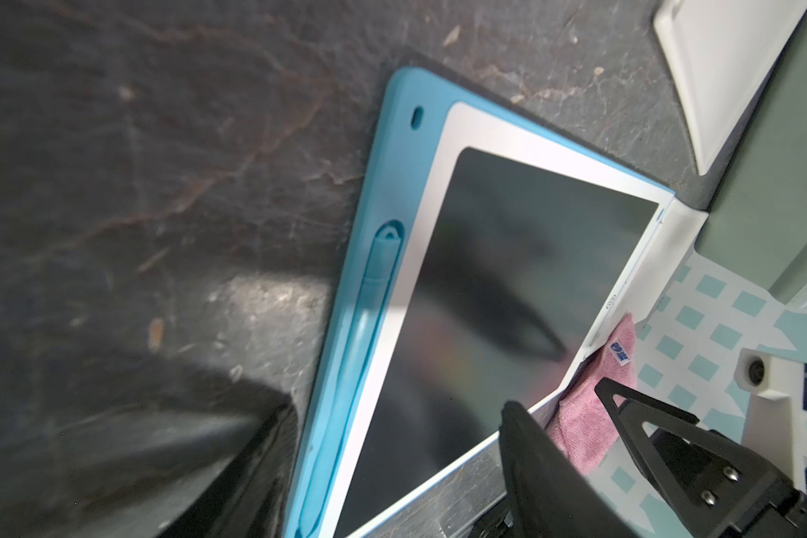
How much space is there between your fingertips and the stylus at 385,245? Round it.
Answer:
5 cm, roughly.
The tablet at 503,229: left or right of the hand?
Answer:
Right!
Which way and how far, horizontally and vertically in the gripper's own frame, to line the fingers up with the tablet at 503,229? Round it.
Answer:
Go 4 cm right and 4 cm up.
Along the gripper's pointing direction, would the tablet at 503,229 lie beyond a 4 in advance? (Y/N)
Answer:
N
